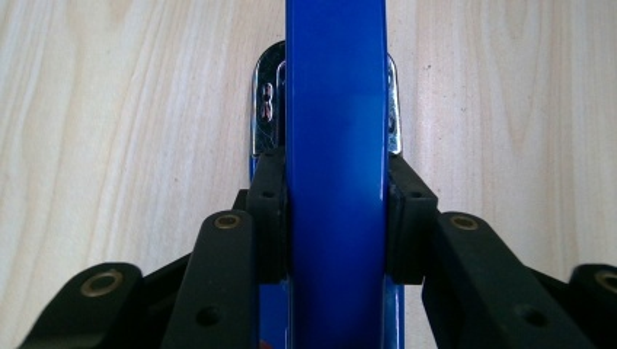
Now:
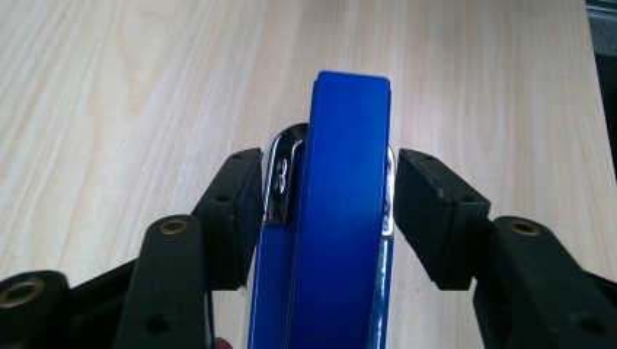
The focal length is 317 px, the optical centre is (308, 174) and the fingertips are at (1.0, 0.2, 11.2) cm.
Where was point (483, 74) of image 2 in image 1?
out of view
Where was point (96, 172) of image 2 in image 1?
[83, 87]
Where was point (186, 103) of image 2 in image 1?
[174, 7]
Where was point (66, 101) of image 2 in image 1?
[41, 11]
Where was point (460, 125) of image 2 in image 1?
[485, 11]
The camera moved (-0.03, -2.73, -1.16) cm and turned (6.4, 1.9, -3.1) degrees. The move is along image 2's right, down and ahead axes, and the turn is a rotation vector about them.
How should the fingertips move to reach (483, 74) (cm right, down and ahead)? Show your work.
Match in image 1: out of view, so can't triangulate
Estimated depth ≈ 17.2 cm
Right of the camera = (x − centre x) × depth / focal length = (483 − 308) × 17.2 / 317 = 9.5 cm
Down from the camera = (y − centre y) × depth / focal length = (74 − 174) × 17.2 / 317 = -5.4 cm
From the fingertips = (right, down, depth) − fingertips = (9.5, -5.4, 17.2) − (1.0, 0.2, 11.2) = (8.5, -5.6, 6.0) cm
Between the fingers? no
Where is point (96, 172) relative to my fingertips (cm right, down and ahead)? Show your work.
Match in image 1: (83, 87)
Lens distortion: small
With the camera's turn undone = (83, 87) rotated by (-6.4, -1.9, 3.1) degrees = (77, 110)
Shift in y = 110 − 172 = -62 px
Pixels from centre = 110 − 174 = -64 px
Depth = (focal length × move down − pixels from centre × move ahead) / shift = (317 × (-2.73) − (-64) × (-1.16)) / (-62) = (-865.41 − 74.24) / (-62) = -939.65 / (-62) = 15.2 cm
Right of the camera = (x − centre x) × depth / focal length = (96 − 308) × 15.2 / 317 = -10.2 cm
Down from the camera = (y − centre y) × depth / focal length = (172 − 174) × 15.2 / 317 = -0.1 cm
From the fingertips = (right, down, depth) − fingertips = (-10.2, -0.1, 15.2) − (1.0, 0.2, 11.2) = (-11.2, -0.3, 4.0) cm
Between the fingers? no
